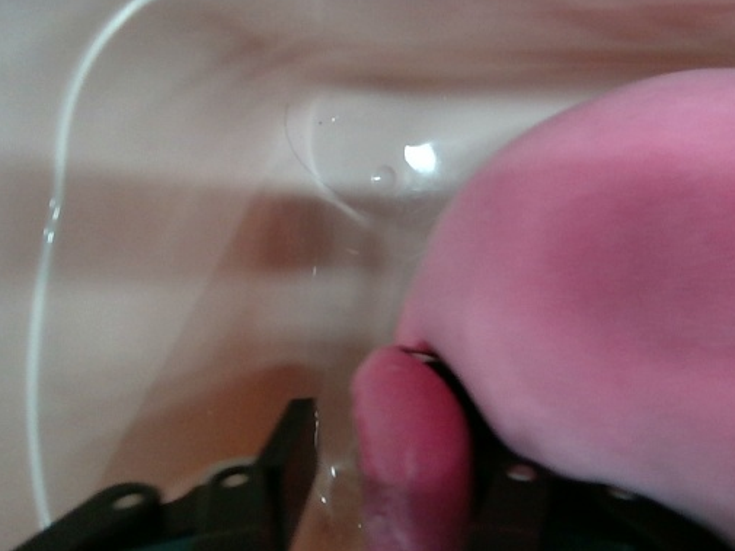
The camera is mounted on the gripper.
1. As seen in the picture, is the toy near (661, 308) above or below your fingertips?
above
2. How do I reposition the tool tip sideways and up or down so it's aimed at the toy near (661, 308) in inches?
right 2.4 inches, up 1.8 inches
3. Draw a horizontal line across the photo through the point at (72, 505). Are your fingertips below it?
no
